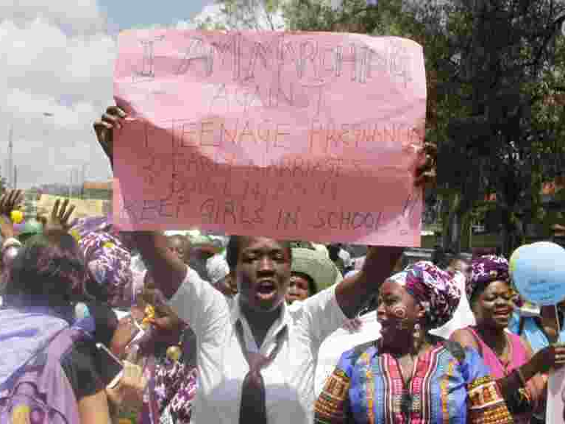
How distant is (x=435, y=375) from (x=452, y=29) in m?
16.7

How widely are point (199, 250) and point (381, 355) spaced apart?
14.6 feet

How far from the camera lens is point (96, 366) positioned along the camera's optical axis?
311 cm

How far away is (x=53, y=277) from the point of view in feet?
9.88

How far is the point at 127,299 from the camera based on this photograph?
13.7 feet

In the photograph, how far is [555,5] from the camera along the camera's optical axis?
59.8ft

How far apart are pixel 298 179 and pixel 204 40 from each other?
2.08ft

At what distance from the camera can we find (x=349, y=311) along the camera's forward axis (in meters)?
3.20

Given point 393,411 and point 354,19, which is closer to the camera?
point 393,411

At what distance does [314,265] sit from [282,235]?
6.80ft

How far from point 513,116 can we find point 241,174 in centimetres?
1590

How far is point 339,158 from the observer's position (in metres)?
3.25

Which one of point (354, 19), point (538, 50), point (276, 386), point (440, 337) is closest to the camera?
point (276, 386)

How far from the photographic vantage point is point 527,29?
17992mm

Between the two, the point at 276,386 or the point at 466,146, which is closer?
the point at 276,386

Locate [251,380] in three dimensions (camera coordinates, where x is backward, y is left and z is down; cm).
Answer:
(-305, 11, 59)

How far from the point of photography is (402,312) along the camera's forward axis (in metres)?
3.45

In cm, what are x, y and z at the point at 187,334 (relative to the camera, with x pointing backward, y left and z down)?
(-436, 47, 61)

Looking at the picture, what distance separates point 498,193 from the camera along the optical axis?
791 inches

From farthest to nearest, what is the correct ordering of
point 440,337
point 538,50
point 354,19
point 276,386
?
point 354,19
point 538,50
point 440,337
point 276,386

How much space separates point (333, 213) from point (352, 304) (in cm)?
34

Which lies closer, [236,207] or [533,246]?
[236,207]

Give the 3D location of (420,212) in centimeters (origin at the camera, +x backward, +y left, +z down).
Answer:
(-321, -51, 0)
